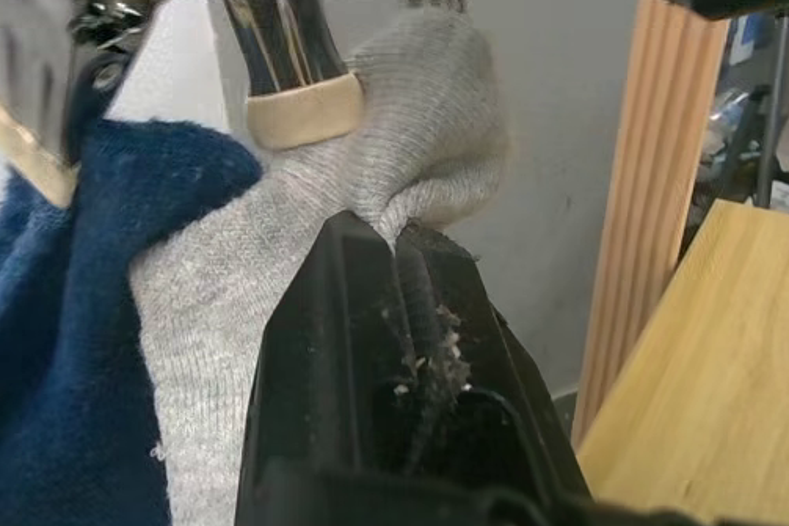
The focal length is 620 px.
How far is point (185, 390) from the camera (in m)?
0.10
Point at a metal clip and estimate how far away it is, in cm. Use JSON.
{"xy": [69, 3], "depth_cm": 8.1}
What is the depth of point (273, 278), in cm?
10.4
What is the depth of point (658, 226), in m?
0.41
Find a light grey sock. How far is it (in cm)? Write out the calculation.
Location: (422, 160)
Opposite edges: (163, 438), (464, 18)
Size in the image = sqrt((464 - 163)^2 + (438 - 18)^2) = 517 px
Physical size ≈ 9.1 cm
Distance = focal length * physical size / size in the image = 620 * 9.1 / 517 = 10.9 cm
